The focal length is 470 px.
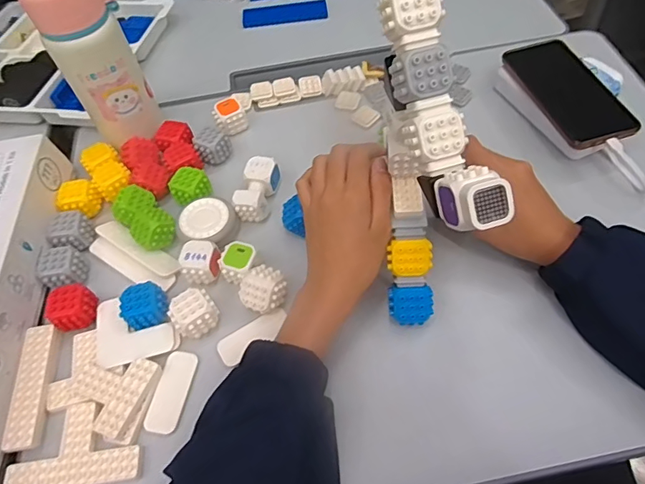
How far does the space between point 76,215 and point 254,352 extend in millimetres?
253

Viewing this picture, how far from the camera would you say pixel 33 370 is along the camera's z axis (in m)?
0.408

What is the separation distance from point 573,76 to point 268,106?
1.173 ft

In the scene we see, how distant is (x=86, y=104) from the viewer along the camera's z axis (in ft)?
1.646

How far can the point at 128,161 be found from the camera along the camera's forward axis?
522mm

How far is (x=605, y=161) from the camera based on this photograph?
49.9cm

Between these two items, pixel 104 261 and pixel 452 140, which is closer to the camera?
pixel 452 140

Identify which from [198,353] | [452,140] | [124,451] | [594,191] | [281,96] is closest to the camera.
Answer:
[452,140]

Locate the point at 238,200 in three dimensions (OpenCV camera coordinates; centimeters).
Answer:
(-8.4, -4.2, 47.5)

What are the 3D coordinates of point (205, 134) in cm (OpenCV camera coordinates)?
(-13.1, -12.1, 53.0)

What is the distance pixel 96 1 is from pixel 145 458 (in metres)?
0.407

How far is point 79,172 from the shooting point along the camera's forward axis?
0.544 m

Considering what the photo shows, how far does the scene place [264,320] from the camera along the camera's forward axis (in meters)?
0.425

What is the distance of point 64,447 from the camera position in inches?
14.86

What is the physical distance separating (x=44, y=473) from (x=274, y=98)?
45.5 centimetres

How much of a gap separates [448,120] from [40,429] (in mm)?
393

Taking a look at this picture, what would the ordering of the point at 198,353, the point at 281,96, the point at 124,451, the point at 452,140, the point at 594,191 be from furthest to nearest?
the point at 281,96, the point at 594,191, the point at 198,353, the point at 124,451, the point at 452,140

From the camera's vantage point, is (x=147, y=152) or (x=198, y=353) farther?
(x=147, y=152)

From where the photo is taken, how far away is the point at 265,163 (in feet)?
1.616

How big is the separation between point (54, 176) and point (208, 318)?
249 millimetres

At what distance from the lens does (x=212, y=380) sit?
0.401 m

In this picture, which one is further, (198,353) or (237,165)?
(237,165)

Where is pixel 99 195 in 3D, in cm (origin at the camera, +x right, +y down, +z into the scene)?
(-23.6, -5.0, 50.5)
